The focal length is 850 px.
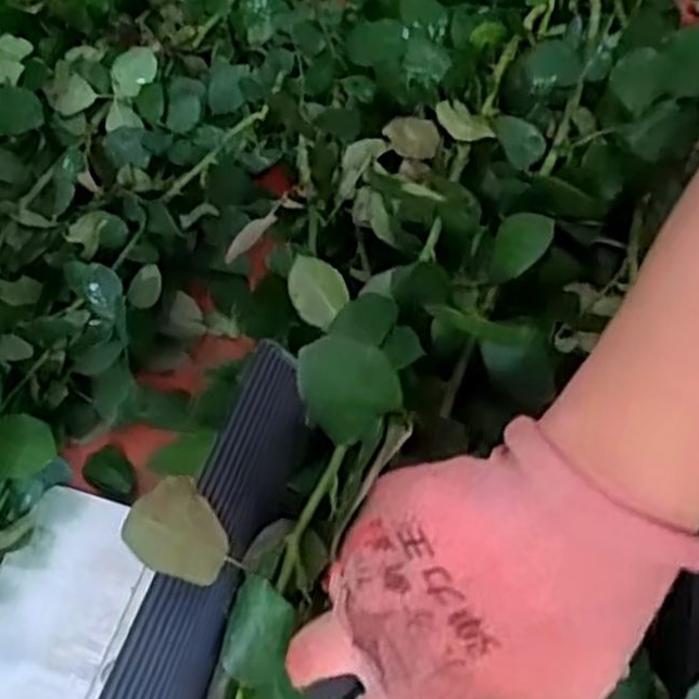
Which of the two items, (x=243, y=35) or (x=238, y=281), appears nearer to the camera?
(x=238, y=281)

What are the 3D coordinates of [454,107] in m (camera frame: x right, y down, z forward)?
(0.062, -0.145, 0.505)

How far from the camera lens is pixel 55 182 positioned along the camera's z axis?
2.030 feet

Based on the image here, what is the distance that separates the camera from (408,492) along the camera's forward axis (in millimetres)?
284

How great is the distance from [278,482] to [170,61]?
18.86 inches

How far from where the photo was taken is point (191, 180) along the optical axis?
0.610 metres

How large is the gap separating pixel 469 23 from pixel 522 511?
0.472 metres

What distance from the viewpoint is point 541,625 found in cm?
25.5

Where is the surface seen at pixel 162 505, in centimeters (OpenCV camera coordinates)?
(-6.4, 5.3, 29.1)

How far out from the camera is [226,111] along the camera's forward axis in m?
0.668

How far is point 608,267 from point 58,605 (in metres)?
0.362

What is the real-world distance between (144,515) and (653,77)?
387 millimetres

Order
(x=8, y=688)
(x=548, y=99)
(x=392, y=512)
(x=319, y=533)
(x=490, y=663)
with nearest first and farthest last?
(x=490, y=663) → (x=392, y=512) → (x=319, y=533) → (x=8, y=688) → (x=548, y=99)

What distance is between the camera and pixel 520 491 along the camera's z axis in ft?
0.890

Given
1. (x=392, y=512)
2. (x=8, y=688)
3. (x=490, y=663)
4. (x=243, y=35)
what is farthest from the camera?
(x=243, y=35)

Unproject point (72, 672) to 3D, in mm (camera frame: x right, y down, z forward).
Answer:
(-149, 172, 459)

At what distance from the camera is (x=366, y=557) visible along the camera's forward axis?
0.276m

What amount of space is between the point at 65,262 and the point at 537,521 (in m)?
0.403

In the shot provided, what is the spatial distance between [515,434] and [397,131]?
34.9 cm

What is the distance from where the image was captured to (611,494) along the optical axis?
0.865 ft

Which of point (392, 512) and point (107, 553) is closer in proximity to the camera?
point (392, 512)

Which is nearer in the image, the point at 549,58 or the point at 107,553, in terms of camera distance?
the point at 107,553

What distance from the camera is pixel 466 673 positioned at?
254 millimetres
